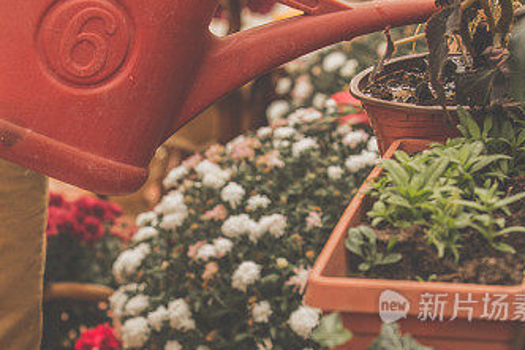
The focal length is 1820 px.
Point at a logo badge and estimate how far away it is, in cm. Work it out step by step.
Location: (84, 38)
Edge pixels: (49, 68), (122, 7)
Span in pixels = √((122 - 49)² + (68 - 7)²) = 95 px
True span ≈ 9.4 cm
Distance = focal length · true span / span in pixels = 1820 · 9.4 / 95 = 180.1 cm
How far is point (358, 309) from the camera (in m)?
1.622
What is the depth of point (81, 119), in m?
1.824
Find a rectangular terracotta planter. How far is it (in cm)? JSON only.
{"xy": [443, 304], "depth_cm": 160.1}
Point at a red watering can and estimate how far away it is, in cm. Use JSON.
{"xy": [92, 5], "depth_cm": 178.9}
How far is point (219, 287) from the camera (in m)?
2.933
